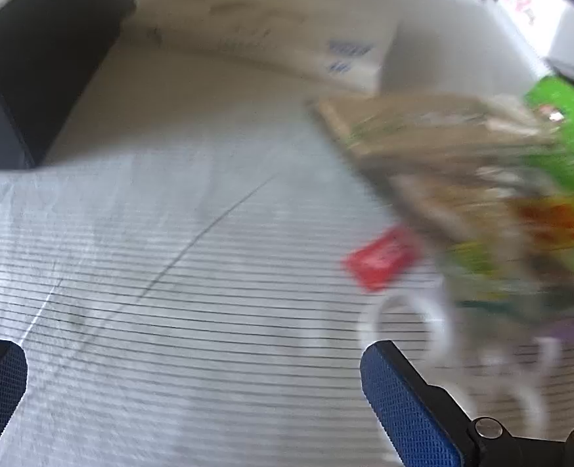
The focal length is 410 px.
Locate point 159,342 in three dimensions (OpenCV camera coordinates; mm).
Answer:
(-61, 54, 187)

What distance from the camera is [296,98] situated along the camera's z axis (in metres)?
0.308

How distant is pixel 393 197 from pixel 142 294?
0.137m

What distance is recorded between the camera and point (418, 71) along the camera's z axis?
13.51 inches

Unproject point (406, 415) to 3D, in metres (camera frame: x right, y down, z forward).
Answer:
(0.031, 0.044, 0.090)

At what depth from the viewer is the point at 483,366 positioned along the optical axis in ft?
0.620

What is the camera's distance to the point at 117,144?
268 millimetres

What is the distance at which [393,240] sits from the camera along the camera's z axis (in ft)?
0.762

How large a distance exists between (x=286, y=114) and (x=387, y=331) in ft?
0.575

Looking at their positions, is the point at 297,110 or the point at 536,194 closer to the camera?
the point at 536,194

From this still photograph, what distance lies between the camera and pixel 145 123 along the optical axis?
28.2 centimetres

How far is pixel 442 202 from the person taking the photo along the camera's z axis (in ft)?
0.618

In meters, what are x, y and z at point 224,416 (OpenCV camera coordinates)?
(-0.025, 0.083, 0.169)

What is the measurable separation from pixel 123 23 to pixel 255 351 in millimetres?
341

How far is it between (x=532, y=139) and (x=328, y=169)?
169 millimetres

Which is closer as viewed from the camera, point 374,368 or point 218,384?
point 374,368

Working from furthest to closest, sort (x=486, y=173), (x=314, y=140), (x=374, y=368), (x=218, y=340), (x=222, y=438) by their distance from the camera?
(x=314, y=140) > (x=486, y=173) > (x=218, y=340) > (x=222, y=438) > (x=374, y=368)

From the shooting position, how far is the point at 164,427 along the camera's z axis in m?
0.163

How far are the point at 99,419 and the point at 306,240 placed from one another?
0.145 m

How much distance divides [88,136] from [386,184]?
0.216 metres

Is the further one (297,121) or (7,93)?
(297,121)

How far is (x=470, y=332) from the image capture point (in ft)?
0.659

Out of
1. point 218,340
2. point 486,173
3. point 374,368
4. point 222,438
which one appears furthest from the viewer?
point 486,173
